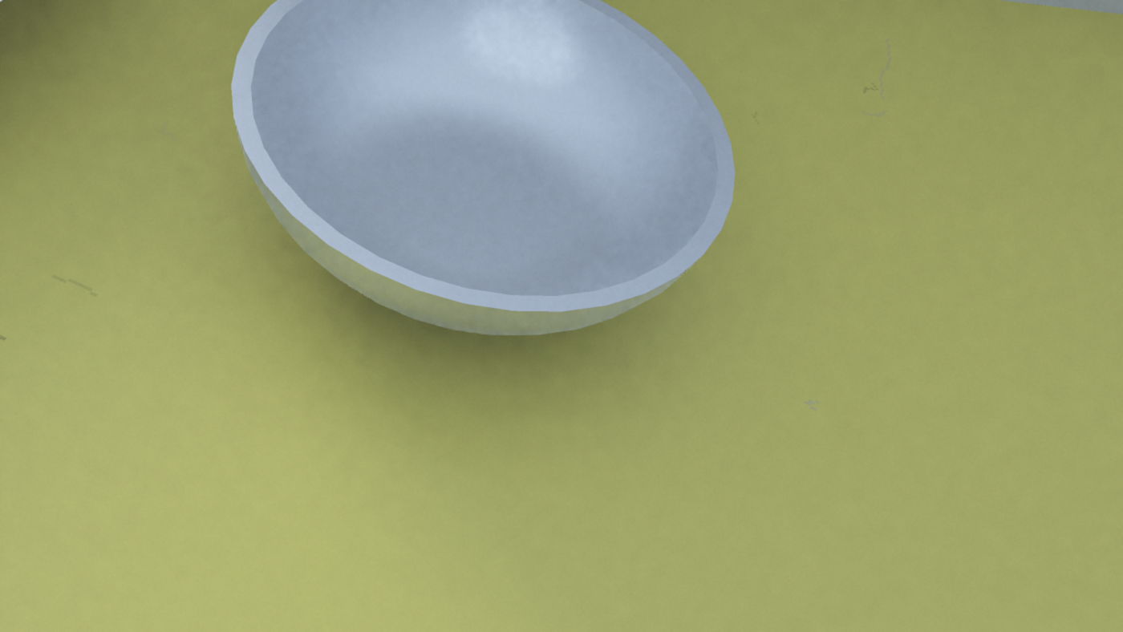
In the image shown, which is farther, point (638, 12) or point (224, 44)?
point (638, 12)

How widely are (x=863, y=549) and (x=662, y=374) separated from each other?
43 mm

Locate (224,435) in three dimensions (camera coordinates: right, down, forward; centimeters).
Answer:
(-5.0, 1.8, 21.4)

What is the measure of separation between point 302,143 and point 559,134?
0.049m

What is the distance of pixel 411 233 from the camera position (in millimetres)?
244

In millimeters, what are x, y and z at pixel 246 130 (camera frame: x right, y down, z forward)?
(-48, -28, 220)

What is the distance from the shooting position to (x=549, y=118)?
268 mm

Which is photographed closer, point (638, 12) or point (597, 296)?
point (597, 296)

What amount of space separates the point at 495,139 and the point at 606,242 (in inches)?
1.19

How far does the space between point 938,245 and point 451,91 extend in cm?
9.9

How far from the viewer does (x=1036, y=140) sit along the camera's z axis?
0.313 meters

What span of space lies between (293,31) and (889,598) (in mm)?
134

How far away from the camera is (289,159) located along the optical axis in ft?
0.786

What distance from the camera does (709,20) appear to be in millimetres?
312

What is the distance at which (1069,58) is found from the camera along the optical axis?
338mm

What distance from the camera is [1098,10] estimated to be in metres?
0.355

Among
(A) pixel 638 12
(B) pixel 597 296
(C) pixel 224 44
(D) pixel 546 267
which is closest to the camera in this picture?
(B) pixel 597 296

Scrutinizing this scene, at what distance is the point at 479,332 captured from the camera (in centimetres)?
22.1

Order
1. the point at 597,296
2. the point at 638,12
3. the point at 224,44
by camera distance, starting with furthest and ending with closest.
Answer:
the point at 638,12
the point at 224,44
the point at 597,296

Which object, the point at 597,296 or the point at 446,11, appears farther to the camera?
the point at 446,11

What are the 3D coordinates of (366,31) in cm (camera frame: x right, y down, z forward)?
(-3.5, -5.1, 25.8)

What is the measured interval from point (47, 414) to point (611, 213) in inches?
3.98

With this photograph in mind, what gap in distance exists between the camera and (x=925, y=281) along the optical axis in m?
0.275
